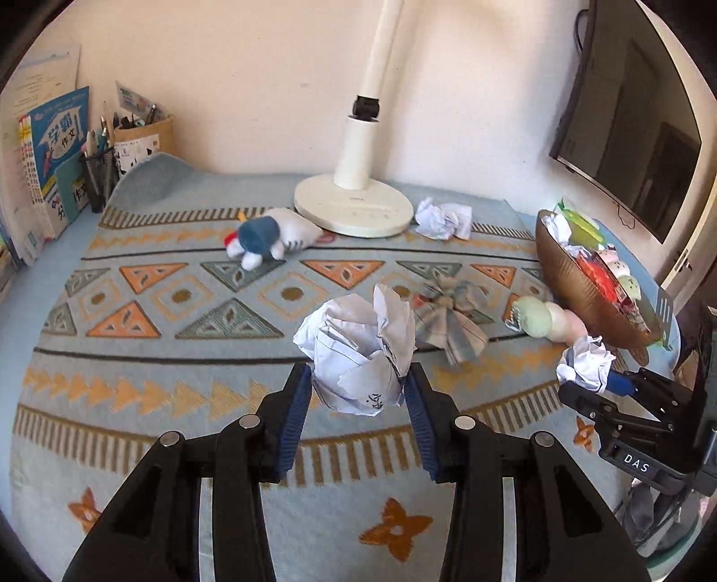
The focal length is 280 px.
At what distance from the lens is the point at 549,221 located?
1.037 ft

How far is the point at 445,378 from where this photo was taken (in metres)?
0.197

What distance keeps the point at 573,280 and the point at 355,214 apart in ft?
0.863

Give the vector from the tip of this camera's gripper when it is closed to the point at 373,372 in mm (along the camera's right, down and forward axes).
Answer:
(7, -6, -25)

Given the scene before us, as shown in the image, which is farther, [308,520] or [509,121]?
[509,121]

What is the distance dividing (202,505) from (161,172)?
0.370 m

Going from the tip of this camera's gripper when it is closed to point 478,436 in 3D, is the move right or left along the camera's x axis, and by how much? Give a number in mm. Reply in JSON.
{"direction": "right", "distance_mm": 35}

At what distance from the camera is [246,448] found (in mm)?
62

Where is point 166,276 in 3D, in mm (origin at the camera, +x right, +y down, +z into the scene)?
(-179, -22, 216)

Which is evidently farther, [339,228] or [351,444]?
[339,228]

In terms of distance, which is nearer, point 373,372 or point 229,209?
point 373,372

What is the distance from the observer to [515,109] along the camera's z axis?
34.6 centimetres

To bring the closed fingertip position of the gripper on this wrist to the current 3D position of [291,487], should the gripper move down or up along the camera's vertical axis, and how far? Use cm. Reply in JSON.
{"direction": "down", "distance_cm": 7.3}

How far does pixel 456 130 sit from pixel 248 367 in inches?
18.13

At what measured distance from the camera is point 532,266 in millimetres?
352

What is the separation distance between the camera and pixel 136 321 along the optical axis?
6.92 inches

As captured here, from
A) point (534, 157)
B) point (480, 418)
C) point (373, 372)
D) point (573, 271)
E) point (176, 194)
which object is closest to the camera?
point (373, 372)

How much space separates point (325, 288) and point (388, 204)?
0.555 feet

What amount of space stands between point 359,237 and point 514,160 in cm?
38.9

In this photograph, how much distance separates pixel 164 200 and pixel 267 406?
364 mm

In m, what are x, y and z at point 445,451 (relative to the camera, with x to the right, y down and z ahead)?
(0.025, 0.043, 0.065)

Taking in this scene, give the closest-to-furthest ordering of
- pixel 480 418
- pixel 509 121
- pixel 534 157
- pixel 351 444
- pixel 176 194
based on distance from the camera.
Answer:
1. pixel 351 444
2. pixel 480 418
3. pixel 176 194
4. pixel 509 121
5. pixel 534 157

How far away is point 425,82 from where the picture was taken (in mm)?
314

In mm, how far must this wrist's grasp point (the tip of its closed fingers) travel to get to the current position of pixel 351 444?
59

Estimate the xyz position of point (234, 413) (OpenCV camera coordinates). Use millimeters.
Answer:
(-76, 72, 151)

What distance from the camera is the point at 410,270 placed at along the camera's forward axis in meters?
0.282

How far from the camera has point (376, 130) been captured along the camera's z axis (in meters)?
0.303
